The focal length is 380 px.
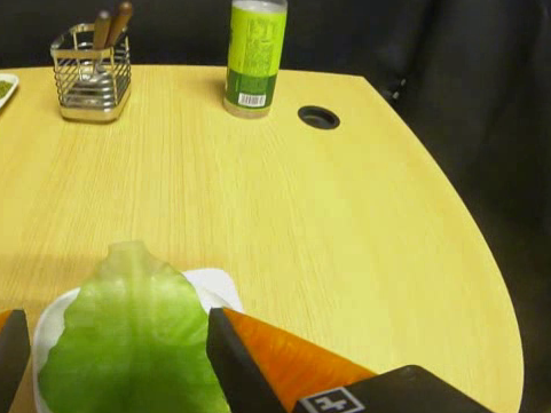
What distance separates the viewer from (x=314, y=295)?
11.32 inches

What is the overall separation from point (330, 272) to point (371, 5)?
0.649 m

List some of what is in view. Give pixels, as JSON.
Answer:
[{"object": "leafy greens", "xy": [124, 349]}]

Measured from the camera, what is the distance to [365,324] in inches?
10.92

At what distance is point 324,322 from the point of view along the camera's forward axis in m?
0.272

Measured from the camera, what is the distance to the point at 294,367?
111 millimetres

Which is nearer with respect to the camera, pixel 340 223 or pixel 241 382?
pixel 241 382

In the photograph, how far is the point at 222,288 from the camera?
10.45 inches

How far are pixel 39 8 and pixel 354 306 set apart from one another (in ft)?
2.142

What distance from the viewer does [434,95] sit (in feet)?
2.718

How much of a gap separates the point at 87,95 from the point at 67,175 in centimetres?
12.2

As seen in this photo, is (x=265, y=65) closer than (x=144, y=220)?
No

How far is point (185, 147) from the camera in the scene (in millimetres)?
392

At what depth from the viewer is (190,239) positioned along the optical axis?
30.3 cm

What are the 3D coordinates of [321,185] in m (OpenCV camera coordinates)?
(0.048, -0.023, 0.385)

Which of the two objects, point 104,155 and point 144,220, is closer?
point 144,220

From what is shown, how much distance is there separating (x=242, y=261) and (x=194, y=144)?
17.3cm

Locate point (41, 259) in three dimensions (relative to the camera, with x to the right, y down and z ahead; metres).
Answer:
(-0.179, 0.053, 0.253)
